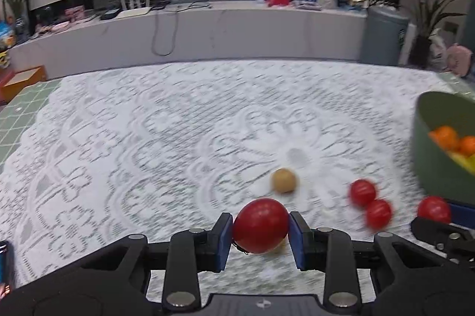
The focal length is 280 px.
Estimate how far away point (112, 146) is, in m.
0.333
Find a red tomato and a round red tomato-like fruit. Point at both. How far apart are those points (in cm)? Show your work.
Red tomato: at (435, 209), depth ≈ 17.1 cm
Round red tomato-like fruit: at (260, 227), depth ≈ 13.9 cm
Gap in the image plane ≈ 12.7 cm
Depth gap = 17.1 - 13.9 = 3.2 cm
Total distance = √(gap in the image plane² + depth gap²) = √(12.7² + 3.2²) = 13.1 cm
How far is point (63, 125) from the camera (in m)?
0.366
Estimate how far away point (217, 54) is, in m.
1.522
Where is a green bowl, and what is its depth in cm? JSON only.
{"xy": [441, 177], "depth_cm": 24.3}
